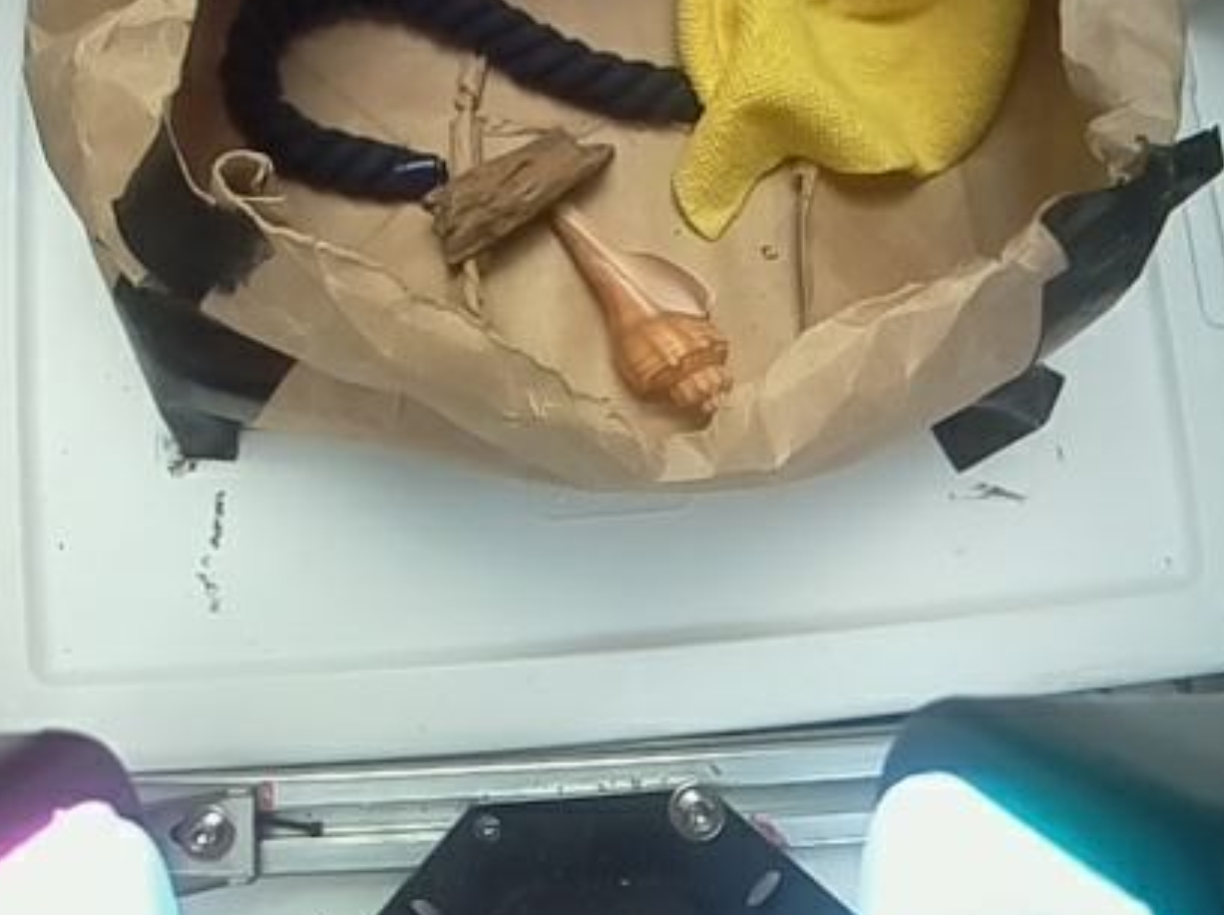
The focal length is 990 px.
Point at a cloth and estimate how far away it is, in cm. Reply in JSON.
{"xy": [848, 43], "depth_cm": 29.7}
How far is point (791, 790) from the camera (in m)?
0.287
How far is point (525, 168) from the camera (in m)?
0.296
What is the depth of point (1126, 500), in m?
0.294
